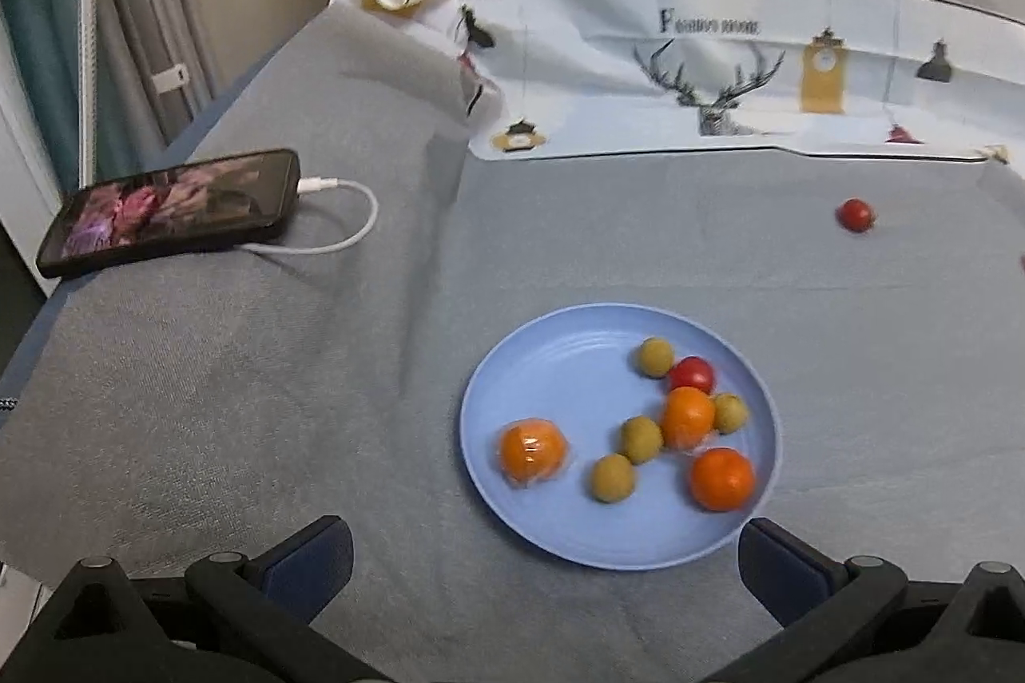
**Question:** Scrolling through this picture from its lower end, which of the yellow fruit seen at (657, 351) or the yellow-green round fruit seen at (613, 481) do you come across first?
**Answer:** the yellow-green round fruit

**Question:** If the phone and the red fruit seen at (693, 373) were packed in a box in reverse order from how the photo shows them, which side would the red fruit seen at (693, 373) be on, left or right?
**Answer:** left

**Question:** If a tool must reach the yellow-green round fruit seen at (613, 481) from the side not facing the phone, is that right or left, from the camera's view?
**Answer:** right

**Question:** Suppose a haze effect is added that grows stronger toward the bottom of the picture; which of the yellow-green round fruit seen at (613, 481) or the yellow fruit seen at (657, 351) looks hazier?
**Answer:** the yellow-green round fruit

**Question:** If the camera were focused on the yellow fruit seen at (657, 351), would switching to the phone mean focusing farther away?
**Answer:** no

